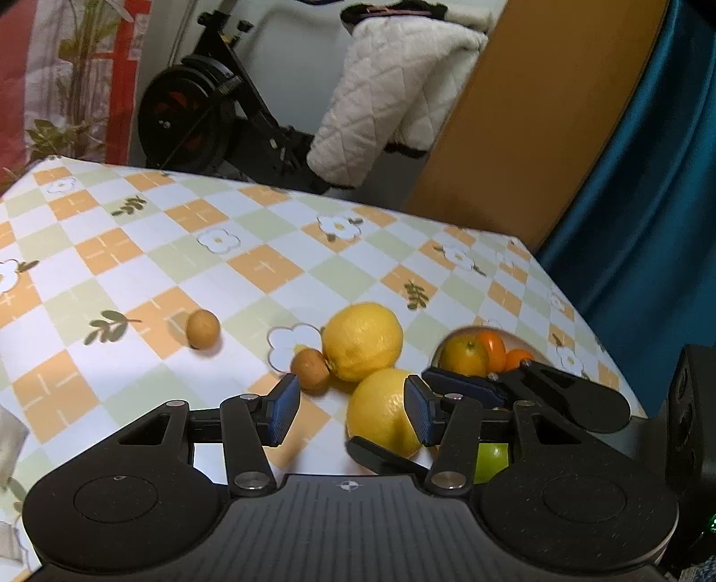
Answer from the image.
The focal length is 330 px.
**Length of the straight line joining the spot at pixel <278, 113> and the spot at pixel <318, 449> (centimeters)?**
131.4 cm

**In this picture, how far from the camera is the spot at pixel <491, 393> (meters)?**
0.180 m

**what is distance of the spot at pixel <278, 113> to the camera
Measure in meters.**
1.164 m

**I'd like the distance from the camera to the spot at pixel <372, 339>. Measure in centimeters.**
22.2 cm

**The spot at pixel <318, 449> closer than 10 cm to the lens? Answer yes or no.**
No

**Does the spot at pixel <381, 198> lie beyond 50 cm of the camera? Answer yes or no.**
Yes

